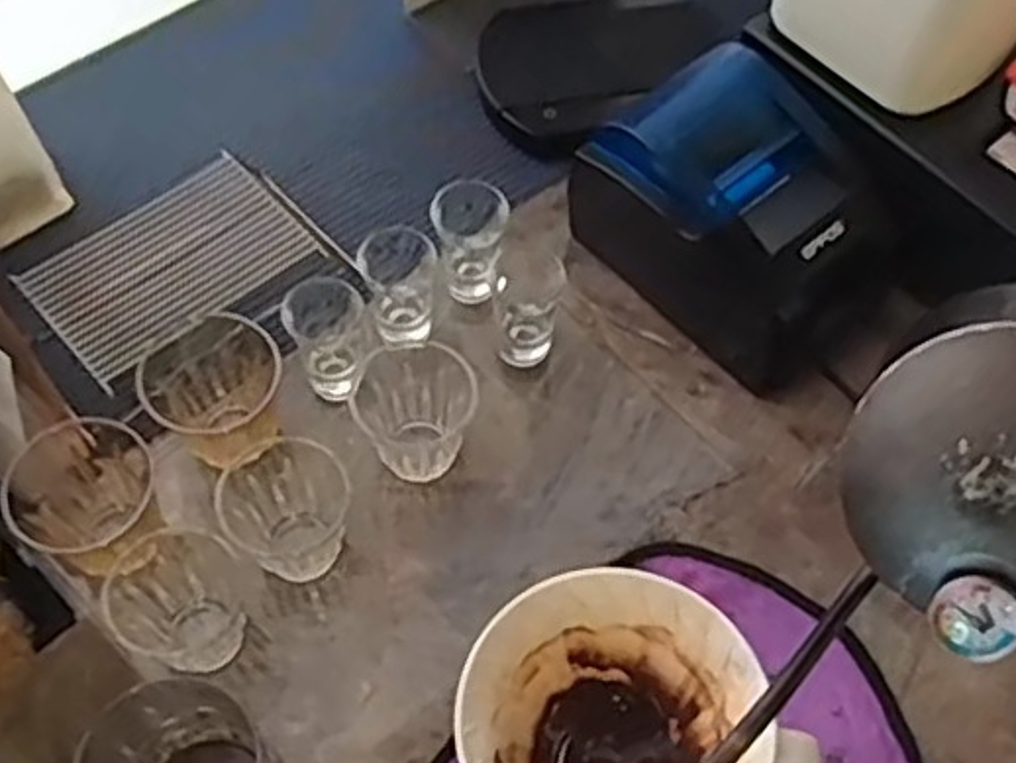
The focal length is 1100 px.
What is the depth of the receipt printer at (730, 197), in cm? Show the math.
Endpoints: (606, 122), (838, 325)
Actual span: about 18.9 cm
Span in the image = sqrt((838 - 606)^2 + (325 - 122)^2) = 308 px
Depth = focal length * actual span / span in the image = 1100 * 18.9 / 308 = 67.5 cm
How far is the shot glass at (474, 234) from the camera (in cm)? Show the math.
Endpoints: (484, 180), (457, 303)
Actual span: about 7.7 cm
Span in the image = sqrt((484 - 457)^2 + (303 - 180)^2) = 126 px
Depth = focal length * actual span / span in the image = 1100 * 7.7 / 126 = 67.2 cm
